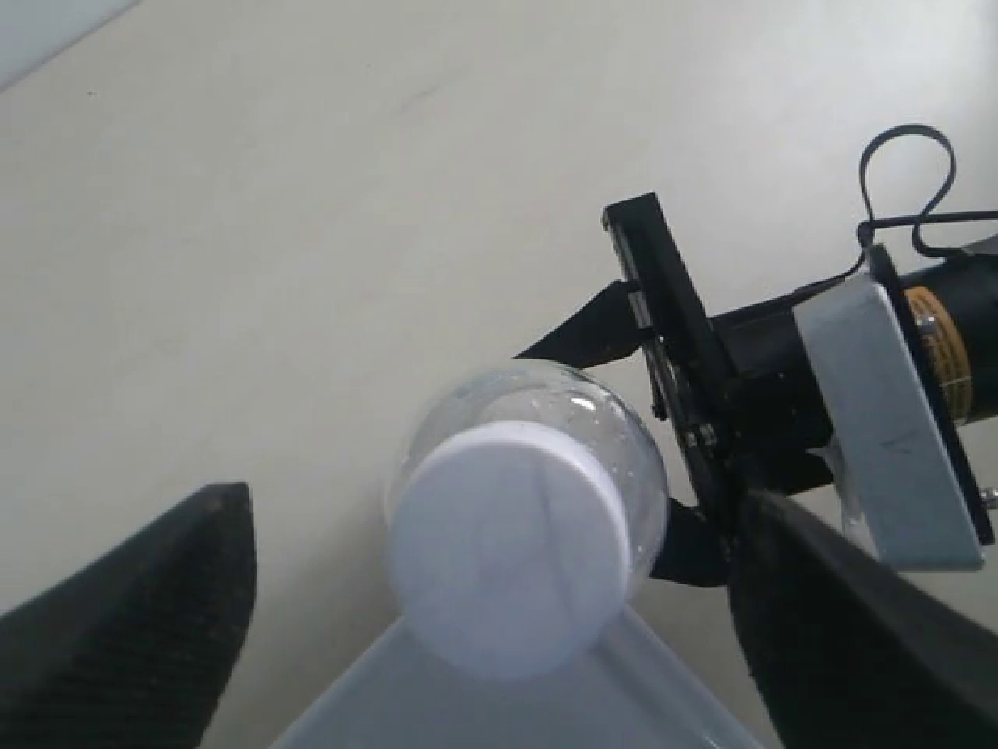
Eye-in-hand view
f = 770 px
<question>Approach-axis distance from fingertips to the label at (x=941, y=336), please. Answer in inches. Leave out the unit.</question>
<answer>4.6</answer>
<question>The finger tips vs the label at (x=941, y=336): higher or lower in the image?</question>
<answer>lower</answer>
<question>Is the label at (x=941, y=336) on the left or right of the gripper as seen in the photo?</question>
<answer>right</answer>
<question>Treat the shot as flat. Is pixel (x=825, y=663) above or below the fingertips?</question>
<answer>below</answer>
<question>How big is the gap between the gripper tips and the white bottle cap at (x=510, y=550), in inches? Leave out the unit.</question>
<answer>0.4</answer>
